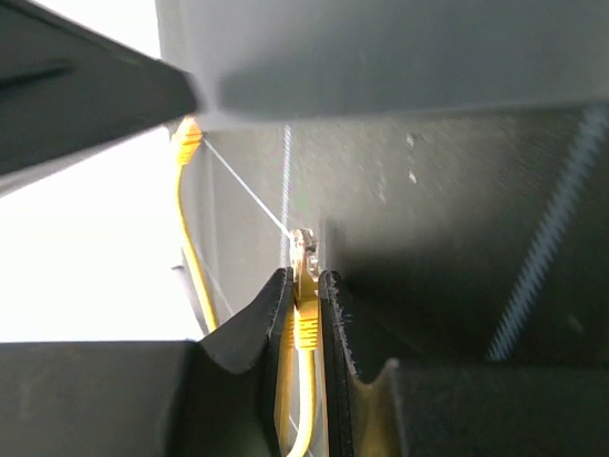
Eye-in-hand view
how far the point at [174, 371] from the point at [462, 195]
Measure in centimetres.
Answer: 7.6 cm
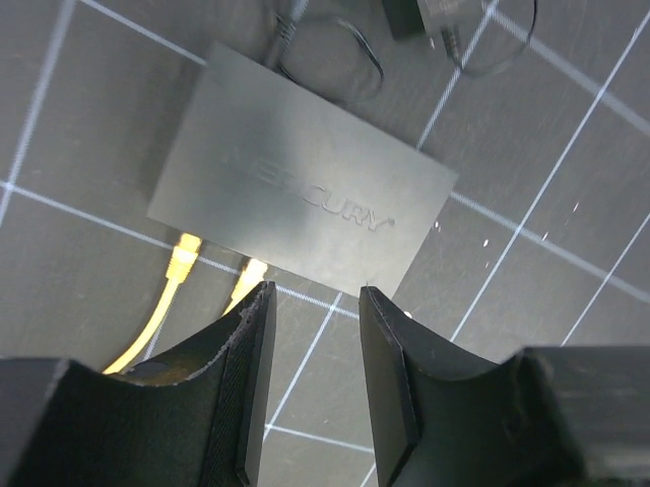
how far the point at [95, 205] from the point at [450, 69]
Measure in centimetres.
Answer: 23.1 cm
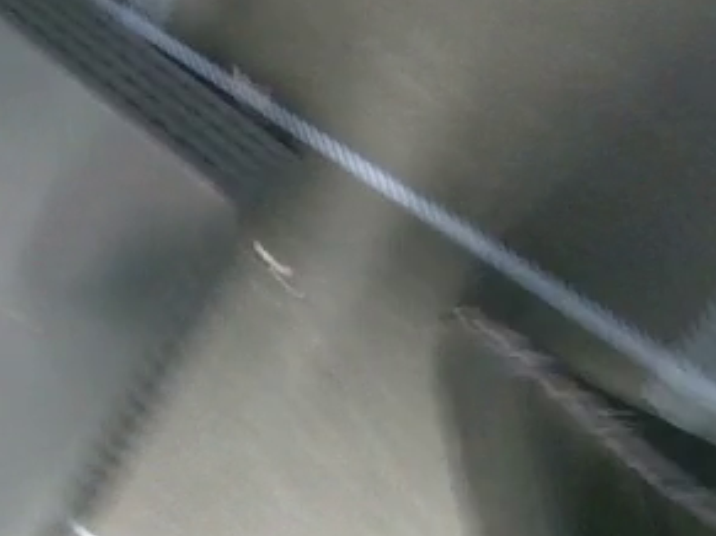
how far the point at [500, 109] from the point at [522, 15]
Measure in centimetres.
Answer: 1.4 cm
